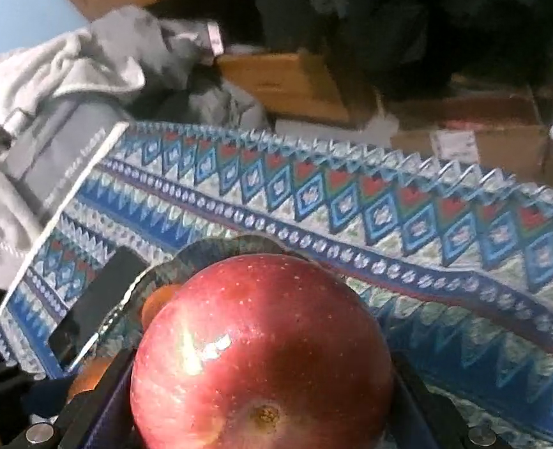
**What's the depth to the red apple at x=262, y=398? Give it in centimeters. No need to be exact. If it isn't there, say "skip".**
8

